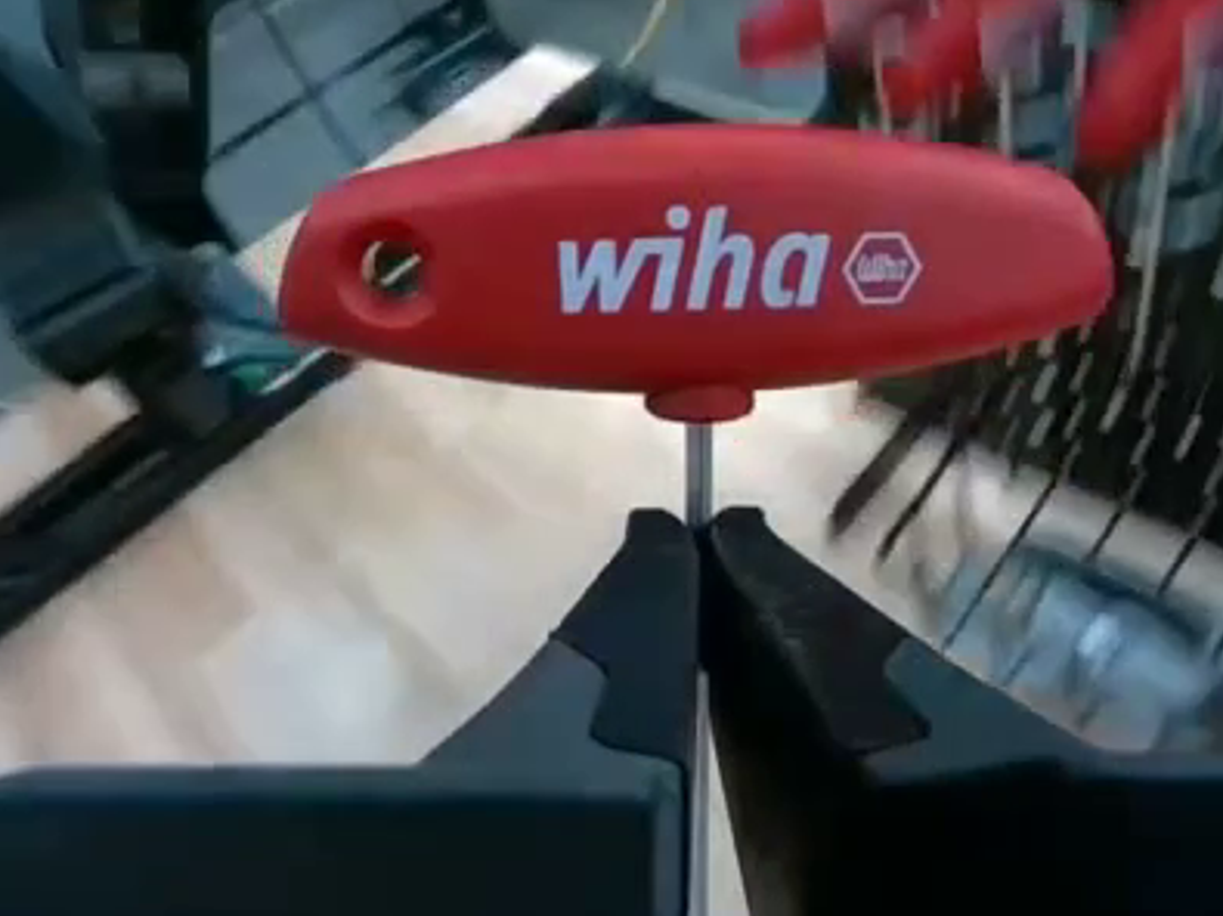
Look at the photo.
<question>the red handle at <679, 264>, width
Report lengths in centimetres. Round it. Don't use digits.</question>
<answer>Three centimetres.</answer>
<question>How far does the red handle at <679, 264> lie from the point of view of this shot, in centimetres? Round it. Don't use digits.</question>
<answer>Nine centimetres.</answer>
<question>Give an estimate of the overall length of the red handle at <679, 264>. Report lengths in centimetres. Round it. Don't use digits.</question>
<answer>Eight centimetres.</answer>
